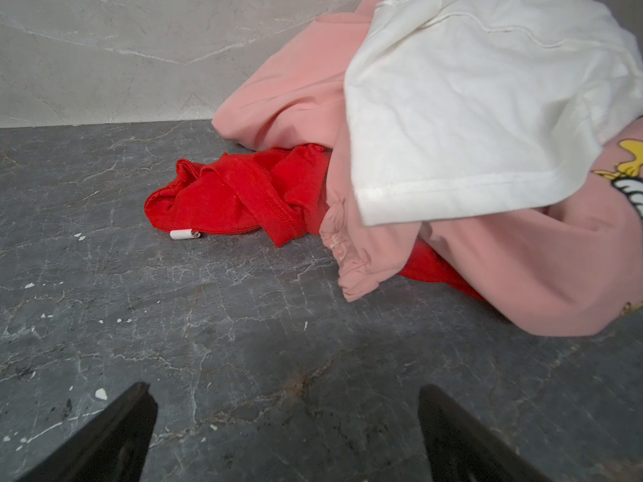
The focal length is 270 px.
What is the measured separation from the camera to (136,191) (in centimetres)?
26.5

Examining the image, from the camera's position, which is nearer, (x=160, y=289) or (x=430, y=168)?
(x=430, y=168)

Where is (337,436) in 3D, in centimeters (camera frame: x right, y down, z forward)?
(0.7, 9.9, 14.9)

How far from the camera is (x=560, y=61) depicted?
0.188 metres

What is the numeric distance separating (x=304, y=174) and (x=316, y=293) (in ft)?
0.291

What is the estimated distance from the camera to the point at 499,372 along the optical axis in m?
0.179

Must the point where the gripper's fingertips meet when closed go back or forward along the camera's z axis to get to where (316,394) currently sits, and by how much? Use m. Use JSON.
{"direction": "forward", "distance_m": 0.067}

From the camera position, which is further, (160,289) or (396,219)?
(160,289)

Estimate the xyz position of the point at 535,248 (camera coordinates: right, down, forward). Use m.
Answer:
(0.107, 0.004, 0.153)

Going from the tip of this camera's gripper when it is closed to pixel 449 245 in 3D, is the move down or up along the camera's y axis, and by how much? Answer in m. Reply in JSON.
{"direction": "up", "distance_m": 0.048}

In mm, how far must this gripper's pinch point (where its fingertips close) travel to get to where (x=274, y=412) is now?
73

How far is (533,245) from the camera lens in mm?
153

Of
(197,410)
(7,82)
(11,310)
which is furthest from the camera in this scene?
(7,82)

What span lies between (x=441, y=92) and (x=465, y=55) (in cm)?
4.1

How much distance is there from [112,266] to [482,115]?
283 millimetres

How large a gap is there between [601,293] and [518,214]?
0.167ft

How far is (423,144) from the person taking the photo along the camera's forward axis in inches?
6.25

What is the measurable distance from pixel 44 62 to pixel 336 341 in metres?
0.510

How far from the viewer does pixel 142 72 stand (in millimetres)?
351

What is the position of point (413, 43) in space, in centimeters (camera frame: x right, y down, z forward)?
(6.3, -13.0, 20.1)

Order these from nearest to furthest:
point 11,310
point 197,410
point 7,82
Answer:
point 197,410
point 11,310
point 7,82

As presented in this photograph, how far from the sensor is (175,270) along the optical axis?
8.18 inches

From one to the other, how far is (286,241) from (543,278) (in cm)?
16.0

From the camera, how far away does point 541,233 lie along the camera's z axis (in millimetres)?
148

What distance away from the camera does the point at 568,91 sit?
0.590 ft

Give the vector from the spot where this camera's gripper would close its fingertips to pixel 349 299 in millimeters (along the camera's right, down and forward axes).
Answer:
(31, -14, 87)

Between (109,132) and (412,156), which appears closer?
(412,156)
